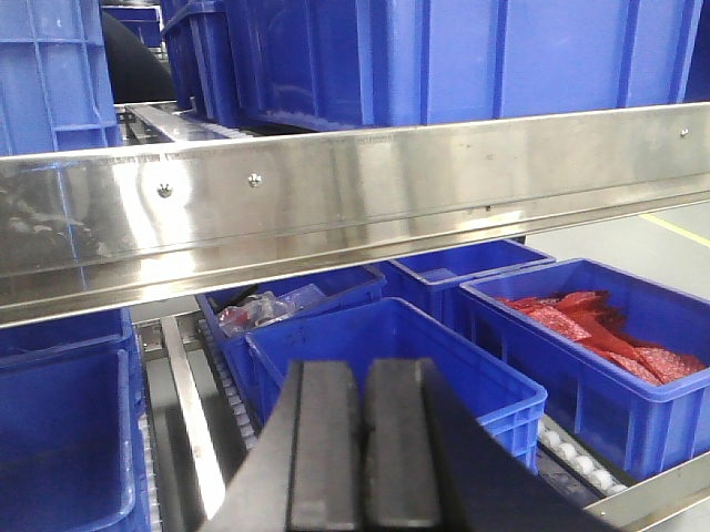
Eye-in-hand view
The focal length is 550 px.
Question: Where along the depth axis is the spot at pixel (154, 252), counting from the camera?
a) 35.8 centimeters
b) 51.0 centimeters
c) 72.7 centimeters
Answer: a

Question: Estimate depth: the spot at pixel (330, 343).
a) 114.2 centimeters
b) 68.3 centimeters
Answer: a

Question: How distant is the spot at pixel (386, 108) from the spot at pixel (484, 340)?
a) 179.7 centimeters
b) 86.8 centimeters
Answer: b

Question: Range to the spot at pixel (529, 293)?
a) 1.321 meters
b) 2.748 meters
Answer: a

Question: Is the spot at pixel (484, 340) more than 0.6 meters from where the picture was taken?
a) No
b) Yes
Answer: b

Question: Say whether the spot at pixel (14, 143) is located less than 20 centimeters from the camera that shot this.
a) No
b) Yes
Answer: a

